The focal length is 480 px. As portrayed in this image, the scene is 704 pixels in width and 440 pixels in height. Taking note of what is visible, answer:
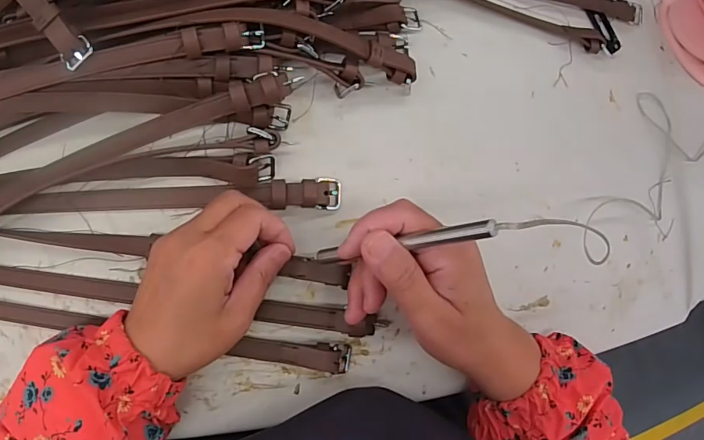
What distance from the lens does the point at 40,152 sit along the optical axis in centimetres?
30.0

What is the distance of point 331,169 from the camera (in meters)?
0.338

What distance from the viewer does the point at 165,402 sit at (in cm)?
25.7

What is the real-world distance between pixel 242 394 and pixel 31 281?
182 millimetres

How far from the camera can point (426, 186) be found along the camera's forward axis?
35.0 cm

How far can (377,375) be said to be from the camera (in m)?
0.335

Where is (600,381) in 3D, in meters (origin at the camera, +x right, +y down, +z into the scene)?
(0.187, 0.106, 0.299)

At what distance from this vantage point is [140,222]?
31.3 centimetres

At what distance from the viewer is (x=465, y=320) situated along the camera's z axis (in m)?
0.262

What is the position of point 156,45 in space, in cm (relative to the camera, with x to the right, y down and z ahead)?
(-11.8, -11.5, 27.5)

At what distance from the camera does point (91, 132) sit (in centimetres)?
30.6

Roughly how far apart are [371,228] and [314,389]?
13.6 cm

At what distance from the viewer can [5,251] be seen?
0.292 meters

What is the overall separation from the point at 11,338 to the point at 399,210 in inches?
11.82

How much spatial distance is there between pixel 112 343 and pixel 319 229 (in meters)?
0.157

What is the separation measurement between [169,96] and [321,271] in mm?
157

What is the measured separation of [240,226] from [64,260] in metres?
0.149

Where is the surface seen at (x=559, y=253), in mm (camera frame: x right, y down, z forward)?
(171, 22, 365)
